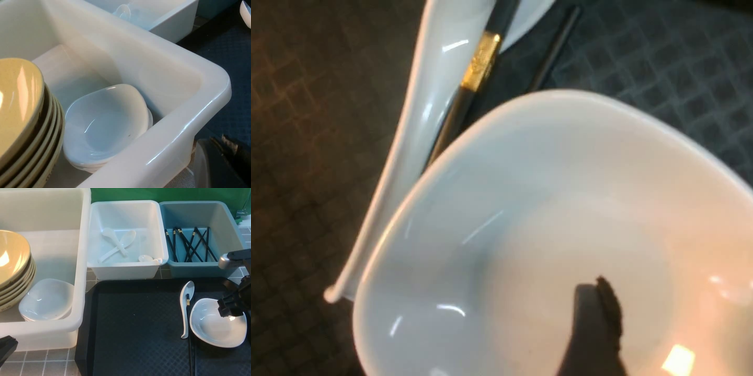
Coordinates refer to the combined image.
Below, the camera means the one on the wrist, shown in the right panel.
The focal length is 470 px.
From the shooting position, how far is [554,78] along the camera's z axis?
174mm

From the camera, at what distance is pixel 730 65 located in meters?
0.17

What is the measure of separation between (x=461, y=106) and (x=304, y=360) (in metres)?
0.12

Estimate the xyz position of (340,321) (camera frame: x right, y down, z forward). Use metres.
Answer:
(-0.063, 0.052, 0.188)

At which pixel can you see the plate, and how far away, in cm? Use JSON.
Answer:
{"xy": [574, 224], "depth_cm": 17.8}

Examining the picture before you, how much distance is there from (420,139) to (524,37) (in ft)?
0.17

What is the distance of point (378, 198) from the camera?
178mm

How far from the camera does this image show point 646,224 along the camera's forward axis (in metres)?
0.17

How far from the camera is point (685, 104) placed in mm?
168

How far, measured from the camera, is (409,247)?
16.7 cm

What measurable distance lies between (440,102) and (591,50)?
0.06 meters

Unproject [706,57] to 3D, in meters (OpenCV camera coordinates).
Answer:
(0.072, -0.046, 0.167)

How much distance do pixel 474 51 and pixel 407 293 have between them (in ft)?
0.30

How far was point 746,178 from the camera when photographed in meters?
0.17

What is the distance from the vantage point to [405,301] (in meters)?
0.17
